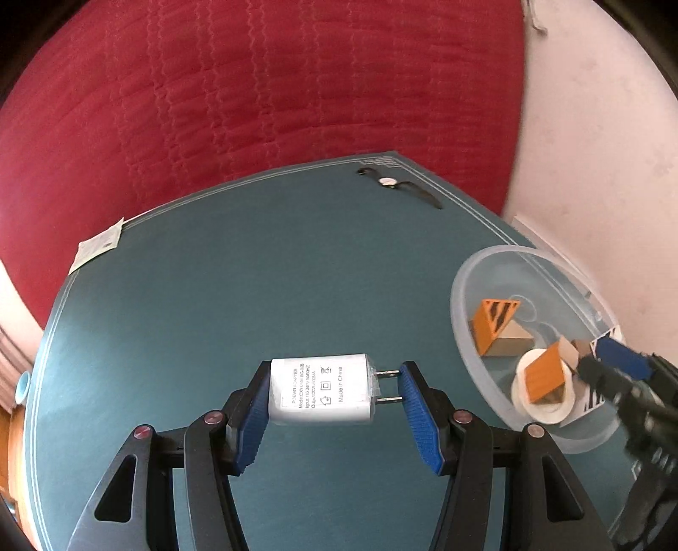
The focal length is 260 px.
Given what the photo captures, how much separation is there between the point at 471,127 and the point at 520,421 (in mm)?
713

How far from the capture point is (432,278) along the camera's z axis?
0.842 feet

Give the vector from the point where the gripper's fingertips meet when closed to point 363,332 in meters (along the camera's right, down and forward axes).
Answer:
(0.019, -0.006, 0.085)

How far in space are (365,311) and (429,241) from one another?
135mm

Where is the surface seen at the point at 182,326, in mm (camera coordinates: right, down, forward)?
(-156, 28, 222)

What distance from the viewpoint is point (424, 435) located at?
77mm

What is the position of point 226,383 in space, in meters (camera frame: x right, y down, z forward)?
(-0.091, 0.068, 0.184)

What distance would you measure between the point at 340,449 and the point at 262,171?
1.644ft

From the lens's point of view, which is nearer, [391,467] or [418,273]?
[391,467]

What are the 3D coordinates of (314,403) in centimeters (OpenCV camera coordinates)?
(-1.1, 4.2, 9.8)

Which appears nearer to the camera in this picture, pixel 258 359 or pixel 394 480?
pixel 394 480

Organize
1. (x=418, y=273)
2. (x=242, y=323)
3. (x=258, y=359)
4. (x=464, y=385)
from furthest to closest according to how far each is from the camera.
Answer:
(x=418, y=273) > (x=242, y=323) > (x=258, y=359) > (x=464, y=385)

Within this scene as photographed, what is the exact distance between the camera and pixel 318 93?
39.7cm

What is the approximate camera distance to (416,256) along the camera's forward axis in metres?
0.280

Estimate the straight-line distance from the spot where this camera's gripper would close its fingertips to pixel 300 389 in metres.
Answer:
0.033

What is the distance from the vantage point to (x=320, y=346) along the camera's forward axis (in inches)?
8.16

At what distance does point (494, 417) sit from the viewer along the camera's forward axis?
0.514ft

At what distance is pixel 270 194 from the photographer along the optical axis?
1.279ft

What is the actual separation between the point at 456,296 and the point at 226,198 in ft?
1.282

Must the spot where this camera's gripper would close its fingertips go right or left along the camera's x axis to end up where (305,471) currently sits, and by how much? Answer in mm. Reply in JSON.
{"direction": "left", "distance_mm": 23}

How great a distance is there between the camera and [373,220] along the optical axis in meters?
0.329

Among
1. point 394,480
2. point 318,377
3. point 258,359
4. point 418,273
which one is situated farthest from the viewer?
point 418,273

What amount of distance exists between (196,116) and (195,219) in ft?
0.726

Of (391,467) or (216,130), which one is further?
(216,130)

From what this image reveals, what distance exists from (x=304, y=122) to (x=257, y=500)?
0.573 meters

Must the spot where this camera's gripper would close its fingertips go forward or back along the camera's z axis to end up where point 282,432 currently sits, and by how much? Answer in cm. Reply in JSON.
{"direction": "forward", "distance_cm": 2.9}

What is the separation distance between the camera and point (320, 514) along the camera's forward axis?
121 millimetres
